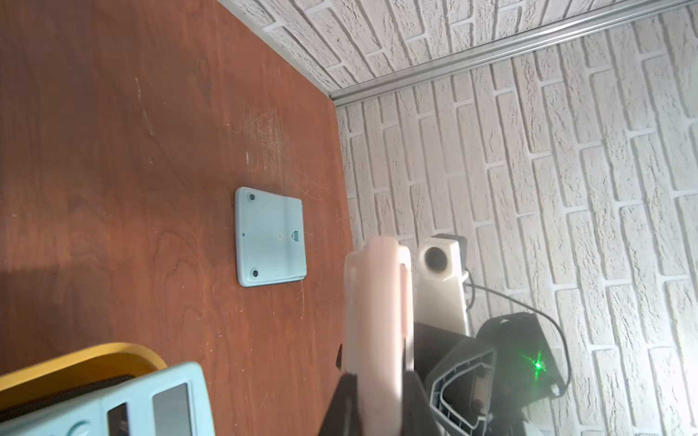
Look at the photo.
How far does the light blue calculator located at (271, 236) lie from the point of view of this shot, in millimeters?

Roughly 441 mm.

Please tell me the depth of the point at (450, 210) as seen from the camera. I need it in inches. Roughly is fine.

Around 28 in.

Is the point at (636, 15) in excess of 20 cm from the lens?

yep

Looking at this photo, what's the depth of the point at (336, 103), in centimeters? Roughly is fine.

Somewhere near 81 cm.

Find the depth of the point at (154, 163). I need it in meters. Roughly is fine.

The depth is 0.32 m.

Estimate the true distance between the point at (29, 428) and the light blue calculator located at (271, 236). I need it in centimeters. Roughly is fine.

30 cm

